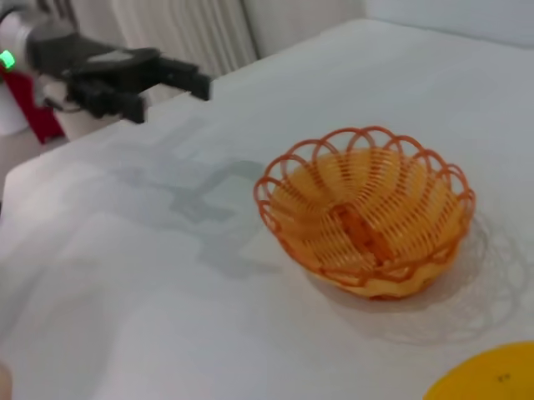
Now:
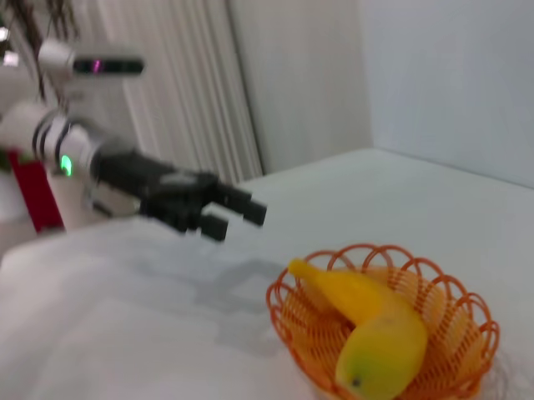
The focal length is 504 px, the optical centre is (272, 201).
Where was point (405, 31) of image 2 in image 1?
out of view
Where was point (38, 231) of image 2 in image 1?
[42, 143]
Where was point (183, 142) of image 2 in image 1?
[168, 34]
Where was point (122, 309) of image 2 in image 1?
[122, 215]
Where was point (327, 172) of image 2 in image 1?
[314, 52]
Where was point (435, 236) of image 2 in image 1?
[423, 108]
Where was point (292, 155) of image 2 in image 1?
[282, 35]
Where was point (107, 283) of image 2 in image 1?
[105, 191]
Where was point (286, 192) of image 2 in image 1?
[273, 79]
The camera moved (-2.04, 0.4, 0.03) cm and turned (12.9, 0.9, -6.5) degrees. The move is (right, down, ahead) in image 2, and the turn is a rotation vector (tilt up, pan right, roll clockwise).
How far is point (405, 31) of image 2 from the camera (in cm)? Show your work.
In image 1: out of view, so can't triangulate
Depth by eye: about 71.1 cm
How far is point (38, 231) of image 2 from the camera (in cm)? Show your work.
In image 1: (42, 143)
Lens distortion: small
Without the rotation = (42, 143) rotated by (-12.9, -0.9, 6.5) degrees = (35, 230)
Parallax in x = 35 - 38 = -3 px, too small to triangulate
Depth by eye: about 324.2 cm
